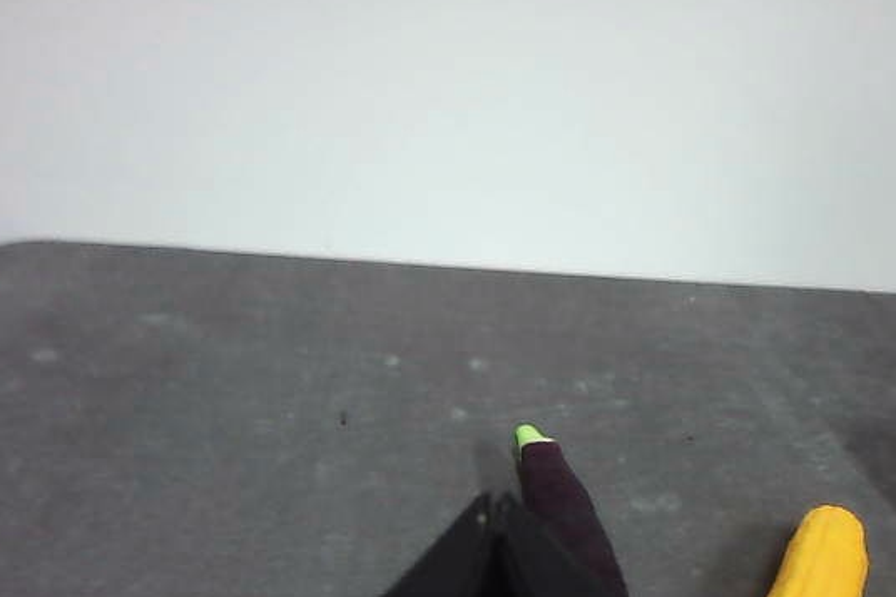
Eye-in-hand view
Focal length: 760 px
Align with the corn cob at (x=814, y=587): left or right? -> right
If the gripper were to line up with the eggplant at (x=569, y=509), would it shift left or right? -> right
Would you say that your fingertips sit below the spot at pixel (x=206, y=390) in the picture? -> yes
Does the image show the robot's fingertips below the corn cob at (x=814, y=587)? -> no
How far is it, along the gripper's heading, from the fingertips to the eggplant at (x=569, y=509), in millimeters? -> 223 mm
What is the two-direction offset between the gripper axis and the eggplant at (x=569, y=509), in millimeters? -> right 38 mm, then down 133 mm
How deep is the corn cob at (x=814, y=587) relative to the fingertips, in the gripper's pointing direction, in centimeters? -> 18.0 cm
